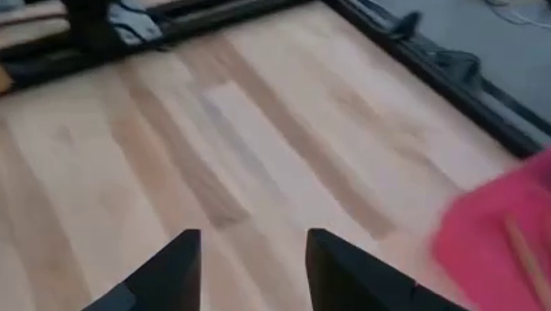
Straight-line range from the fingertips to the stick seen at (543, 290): 423 millimeters.
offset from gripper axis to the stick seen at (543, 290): Right 298 millimeters and down 185 millimeters.
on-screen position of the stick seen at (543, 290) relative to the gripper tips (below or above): Below.
